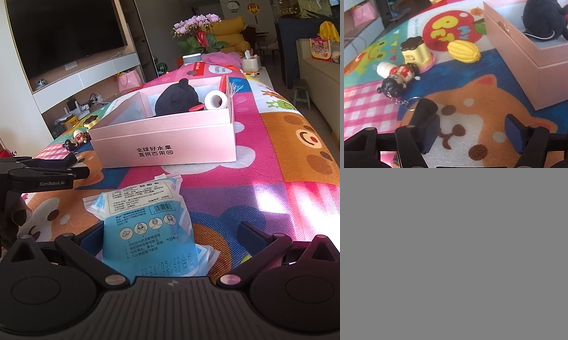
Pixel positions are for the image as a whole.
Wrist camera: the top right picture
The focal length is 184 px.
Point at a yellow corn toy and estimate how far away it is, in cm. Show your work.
Location: (463, 51)
Endpoints: (460, 61), (467, 41)
Apparent size = sqrt((467 - 460)^2 + (61 - 41)^2) = 21 px
True size: about 3.1 cm
Depth = focal length * true size / apparent size = 184 * 3.1 / 21 = 27.2 cm
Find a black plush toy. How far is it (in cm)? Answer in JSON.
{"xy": [543, 17], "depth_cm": 24.7}
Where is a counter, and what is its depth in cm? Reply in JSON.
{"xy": [519, 107], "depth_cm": 18.2}
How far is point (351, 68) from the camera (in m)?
0.324
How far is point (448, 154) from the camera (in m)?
0.154
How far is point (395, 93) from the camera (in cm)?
21.8
